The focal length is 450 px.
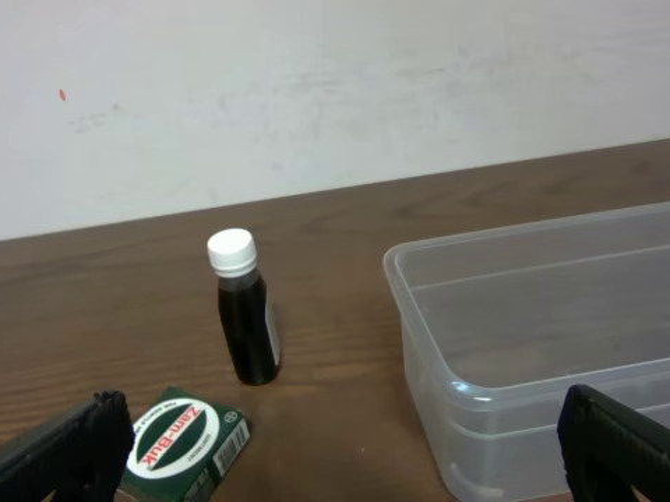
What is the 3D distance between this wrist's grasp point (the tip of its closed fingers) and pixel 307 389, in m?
0.25

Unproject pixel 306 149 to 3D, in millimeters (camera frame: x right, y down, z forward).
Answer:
(-38, -133, 598)

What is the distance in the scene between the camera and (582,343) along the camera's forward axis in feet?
1.13

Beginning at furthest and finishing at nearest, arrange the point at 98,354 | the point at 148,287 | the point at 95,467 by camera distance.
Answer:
the point at 148,287 > the point at 98,354 > the point at 95,467

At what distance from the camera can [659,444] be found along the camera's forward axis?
67mm

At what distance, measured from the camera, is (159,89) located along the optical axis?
0.53 metres

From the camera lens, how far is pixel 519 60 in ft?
1.91

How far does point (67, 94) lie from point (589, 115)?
67.7 centimetres

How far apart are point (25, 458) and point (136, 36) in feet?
1.79

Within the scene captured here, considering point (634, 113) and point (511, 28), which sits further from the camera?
point (634, 113)

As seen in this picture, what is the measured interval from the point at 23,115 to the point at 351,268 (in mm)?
423

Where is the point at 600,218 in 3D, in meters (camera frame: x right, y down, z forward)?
(0.186, -0.023, 0.316)

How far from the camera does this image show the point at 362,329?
1.269 feet

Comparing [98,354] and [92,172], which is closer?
[98,354]

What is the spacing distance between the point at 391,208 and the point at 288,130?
16.6 centimetres

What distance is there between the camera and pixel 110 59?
1.675ft

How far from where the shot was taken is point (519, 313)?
345mm

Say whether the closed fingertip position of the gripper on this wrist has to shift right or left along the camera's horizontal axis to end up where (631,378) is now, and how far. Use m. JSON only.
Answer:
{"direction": "right", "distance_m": 0.138}

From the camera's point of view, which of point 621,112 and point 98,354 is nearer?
point 98,354

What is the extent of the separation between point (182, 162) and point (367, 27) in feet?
0.93

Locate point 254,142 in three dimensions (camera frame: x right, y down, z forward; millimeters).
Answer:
(-103, -139, 583)

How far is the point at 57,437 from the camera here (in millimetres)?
73

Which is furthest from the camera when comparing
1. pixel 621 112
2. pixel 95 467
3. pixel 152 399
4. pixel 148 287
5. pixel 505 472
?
pixel 621 112

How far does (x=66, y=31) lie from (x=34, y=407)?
0.40 m

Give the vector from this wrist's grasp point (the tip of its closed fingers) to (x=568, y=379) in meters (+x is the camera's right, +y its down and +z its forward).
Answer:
(0.108, 0.025, 0.111)

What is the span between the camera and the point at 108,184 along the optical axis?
57.7 centimetres

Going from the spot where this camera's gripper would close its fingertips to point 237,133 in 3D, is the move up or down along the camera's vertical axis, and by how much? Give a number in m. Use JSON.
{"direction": "up", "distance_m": 0.183}
